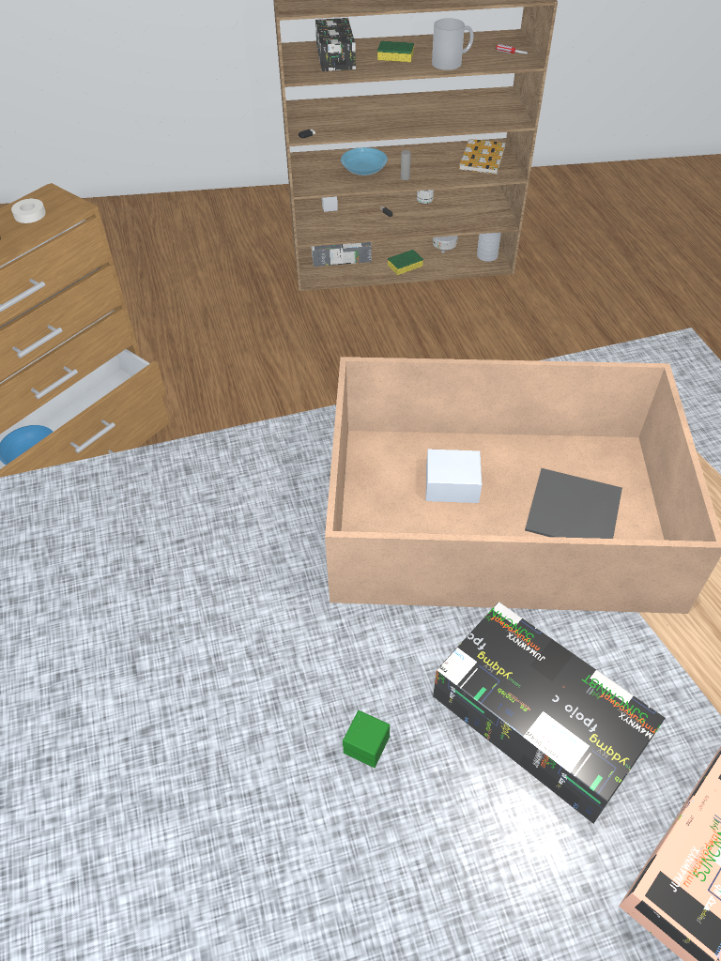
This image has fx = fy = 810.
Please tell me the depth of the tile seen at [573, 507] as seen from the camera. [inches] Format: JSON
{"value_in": 37.0}
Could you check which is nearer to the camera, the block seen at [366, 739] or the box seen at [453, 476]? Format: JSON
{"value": "block"}
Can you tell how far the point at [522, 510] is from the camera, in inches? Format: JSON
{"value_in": 37.2}
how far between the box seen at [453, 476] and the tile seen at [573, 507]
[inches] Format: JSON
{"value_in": 5.7}
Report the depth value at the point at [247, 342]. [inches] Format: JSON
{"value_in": 97.7}
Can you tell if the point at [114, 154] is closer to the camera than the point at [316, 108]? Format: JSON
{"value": false}
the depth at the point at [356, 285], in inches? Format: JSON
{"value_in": 104.5}
